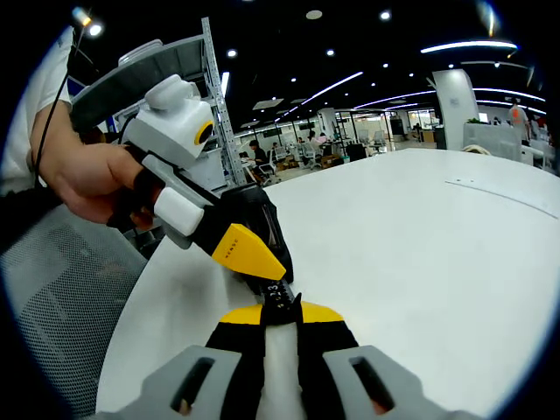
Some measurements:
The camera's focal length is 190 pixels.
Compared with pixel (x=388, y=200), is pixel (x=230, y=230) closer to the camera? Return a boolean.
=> True
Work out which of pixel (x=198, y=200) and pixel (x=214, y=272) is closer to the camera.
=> Pixel (x=198, y=200)
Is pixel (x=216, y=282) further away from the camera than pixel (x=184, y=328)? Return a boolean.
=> True
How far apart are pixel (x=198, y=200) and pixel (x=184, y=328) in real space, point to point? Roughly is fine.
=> Around 11 centimeters
